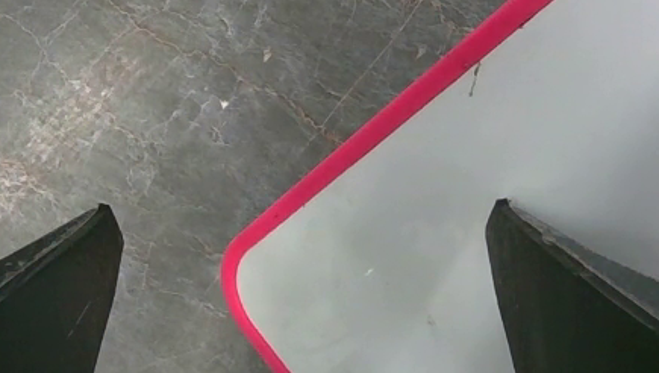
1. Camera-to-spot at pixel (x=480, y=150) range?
14.4 centimeters
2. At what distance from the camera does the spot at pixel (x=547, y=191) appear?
14.2 centimeters
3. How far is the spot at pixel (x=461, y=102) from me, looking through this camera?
14.1 centimeters
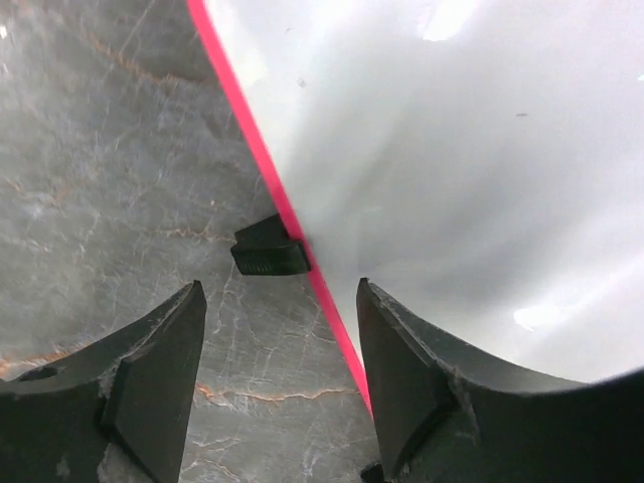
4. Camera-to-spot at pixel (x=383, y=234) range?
17.6 centimeters
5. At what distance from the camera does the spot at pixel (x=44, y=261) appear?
16.0 centimeters
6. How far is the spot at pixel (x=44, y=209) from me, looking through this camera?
15.5 centimeters
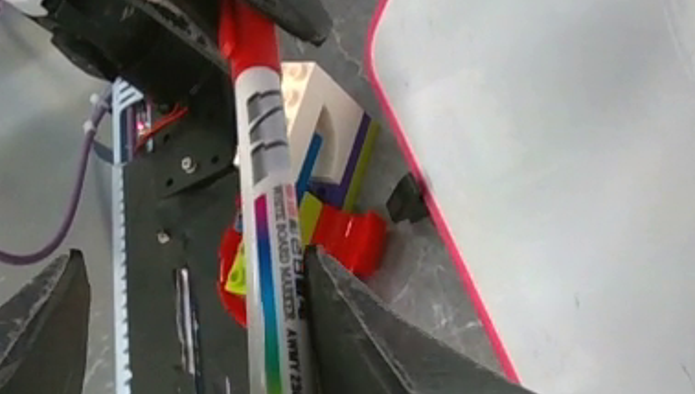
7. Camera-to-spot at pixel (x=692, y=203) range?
26.2 centimeters
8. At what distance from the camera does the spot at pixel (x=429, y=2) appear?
41.5 centimeters
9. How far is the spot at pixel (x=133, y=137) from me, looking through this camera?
60.5 centimeters
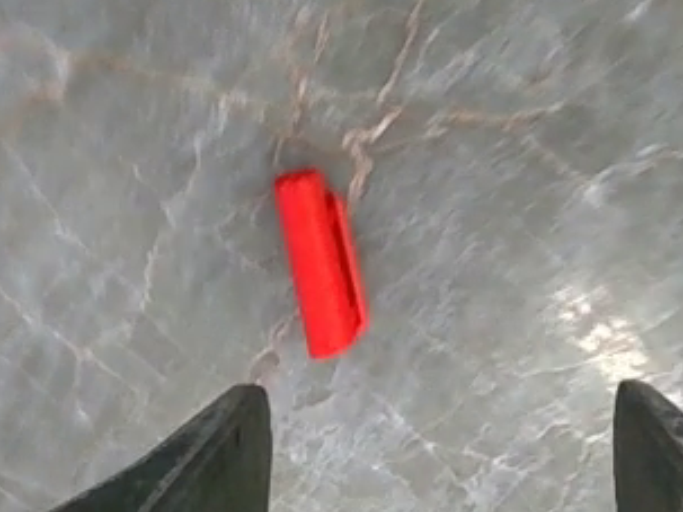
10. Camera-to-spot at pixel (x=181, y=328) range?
23.7 centimeters
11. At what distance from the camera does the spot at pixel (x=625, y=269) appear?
21.7 centimeters
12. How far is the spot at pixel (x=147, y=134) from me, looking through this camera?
22.5 centimeters
